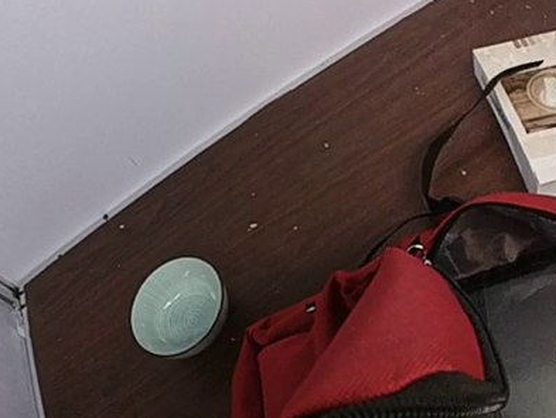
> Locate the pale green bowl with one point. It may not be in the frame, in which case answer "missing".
(180, 306)
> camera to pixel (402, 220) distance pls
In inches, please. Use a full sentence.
The depth of pixel (402, 220) is 19.6in.
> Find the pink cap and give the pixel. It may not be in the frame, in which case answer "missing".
missing
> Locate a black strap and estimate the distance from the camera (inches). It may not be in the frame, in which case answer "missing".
(432, 163), 20.3in
